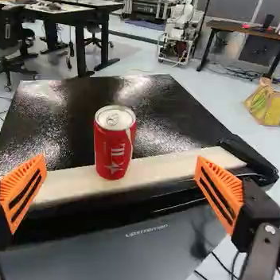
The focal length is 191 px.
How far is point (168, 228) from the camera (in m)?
0.320
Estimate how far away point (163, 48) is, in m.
3.065
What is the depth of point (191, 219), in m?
0.321
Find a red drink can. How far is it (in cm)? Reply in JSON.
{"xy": [115, 144], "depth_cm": 24.5}
